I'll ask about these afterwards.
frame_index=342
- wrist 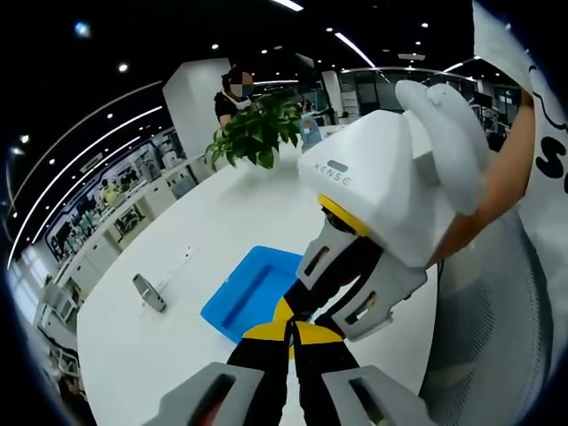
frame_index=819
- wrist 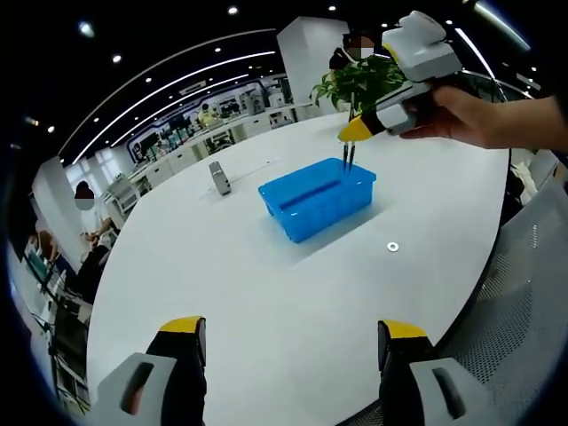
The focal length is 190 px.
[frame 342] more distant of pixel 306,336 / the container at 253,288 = container at 253,288
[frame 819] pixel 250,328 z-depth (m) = 0.187
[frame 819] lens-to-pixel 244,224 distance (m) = 0.337
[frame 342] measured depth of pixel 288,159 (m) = 0.890
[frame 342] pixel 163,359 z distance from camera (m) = 0.229
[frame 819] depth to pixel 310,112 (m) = 2.778
